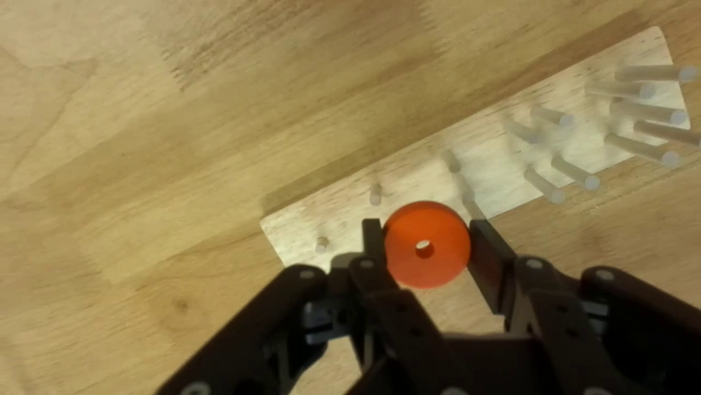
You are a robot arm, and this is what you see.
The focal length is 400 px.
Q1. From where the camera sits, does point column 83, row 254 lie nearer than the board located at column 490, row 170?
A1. No

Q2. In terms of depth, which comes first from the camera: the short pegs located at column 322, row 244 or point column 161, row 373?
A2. short pegs located at column 322, row 244

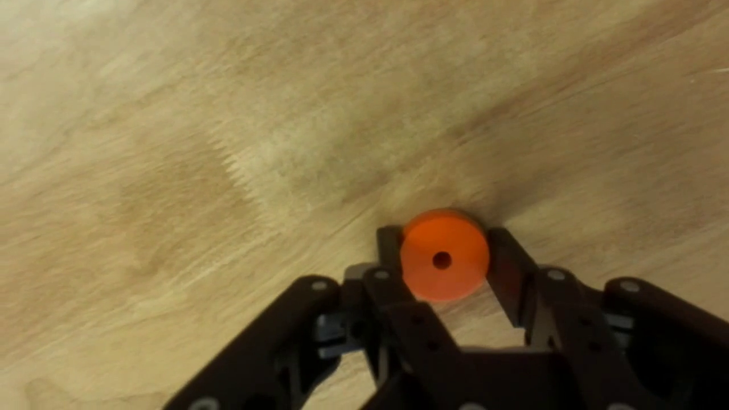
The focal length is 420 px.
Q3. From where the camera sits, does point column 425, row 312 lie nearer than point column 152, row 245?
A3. Yes

